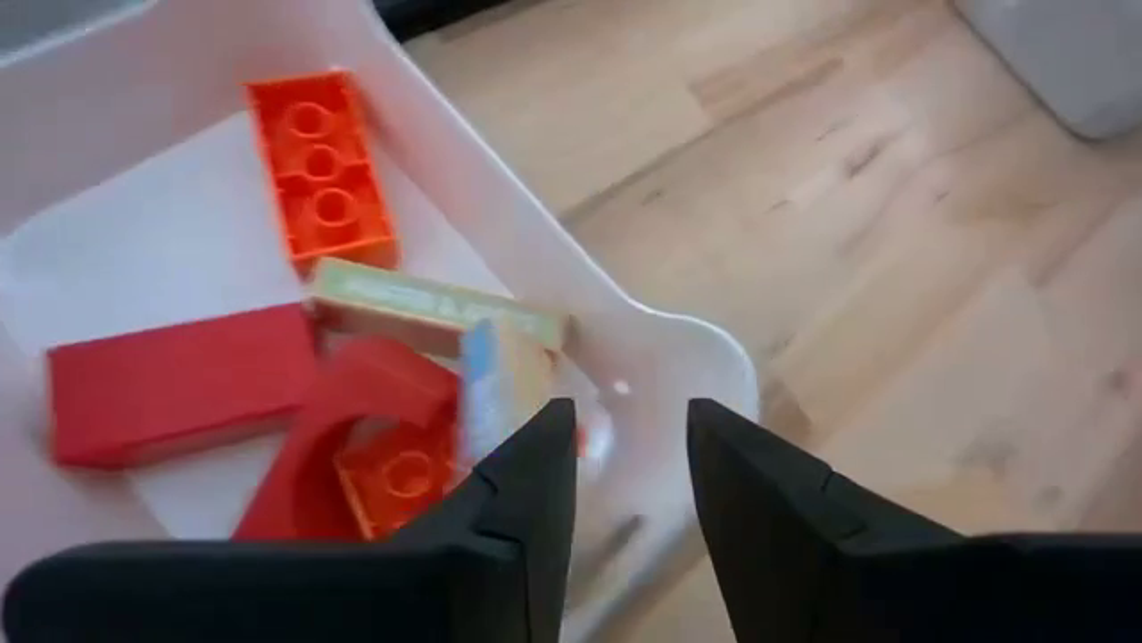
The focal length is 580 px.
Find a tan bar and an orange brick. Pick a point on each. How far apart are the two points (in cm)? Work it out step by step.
Tan bar: pixel (429, 299), depth ≈ 17.2 cm
Orange brick: pixel (322, 170), depth ≈ 18.7 cm
Offset across the image ≈ 5.8 cm
Depth offset = 18.7 - 17.2 = 1.5 cm
Total distance = √(offset across the image² + depth offset²) = √(5.8² + 1.5²) = 6.0 cm
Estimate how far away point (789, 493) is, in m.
0.07
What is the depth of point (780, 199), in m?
0.26
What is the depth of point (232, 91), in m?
0.19
